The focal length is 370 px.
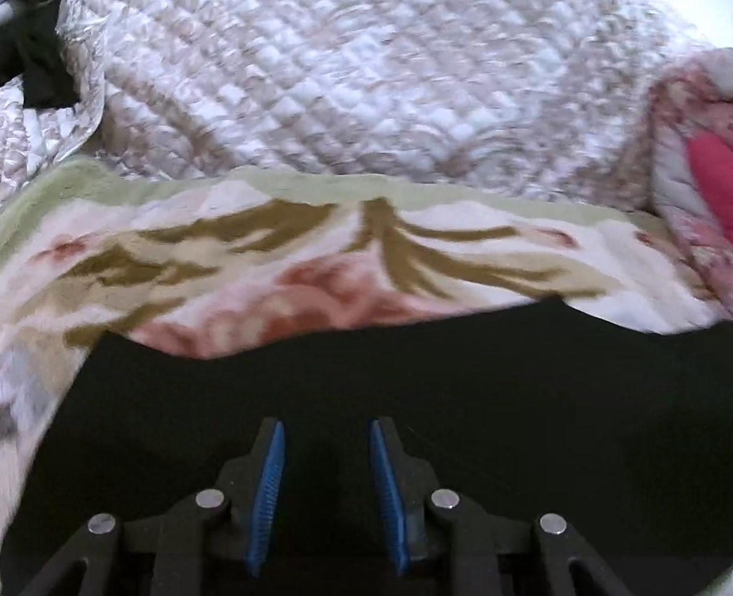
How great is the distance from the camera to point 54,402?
13.5 centimetres

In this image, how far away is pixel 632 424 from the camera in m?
0.170

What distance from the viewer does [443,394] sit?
181 millimetres

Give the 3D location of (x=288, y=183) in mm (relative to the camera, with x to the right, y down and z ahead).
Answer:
(-81, -124, 374)

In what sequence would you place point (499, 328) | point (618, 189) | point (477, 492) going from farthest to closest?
point (618, 189) > point (499, 328) > point (477, 492)

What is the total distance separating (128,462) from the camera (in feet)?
0.406

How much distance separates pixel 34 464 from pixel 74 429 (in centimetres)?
3.0

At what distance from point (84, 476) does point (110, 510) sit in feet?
0.074

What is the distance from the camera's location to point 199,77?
35.3cm

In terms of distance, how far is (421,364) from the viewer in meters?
0.196

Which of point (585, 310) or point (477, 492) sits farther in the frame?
point (585, 310)

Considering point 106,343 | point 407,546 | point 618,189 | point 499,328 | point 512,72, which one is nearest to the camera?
point 407,546

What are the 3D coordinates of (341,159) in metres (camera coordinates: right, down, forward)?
(-0.027, -0.171, 0.429)

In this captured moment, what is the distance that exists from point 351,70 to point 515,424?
414 millimetres

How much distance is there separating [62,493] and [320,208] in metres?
0.323

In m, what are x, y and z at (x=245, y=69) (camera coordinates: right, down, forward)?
(-0.135, -0.282, 0.364)

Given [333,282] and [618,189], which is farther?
[618,189]

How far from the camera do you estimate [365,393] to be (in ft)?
0.582

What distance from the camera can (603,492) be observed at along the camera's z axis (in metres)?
0.140

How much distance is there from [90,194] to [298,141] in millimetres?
252

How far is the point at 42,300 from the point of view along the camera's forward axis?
173 mm

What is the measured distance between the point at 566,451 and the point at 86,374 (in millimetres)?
260

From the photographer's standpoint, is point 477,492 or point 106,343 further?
point 106,343
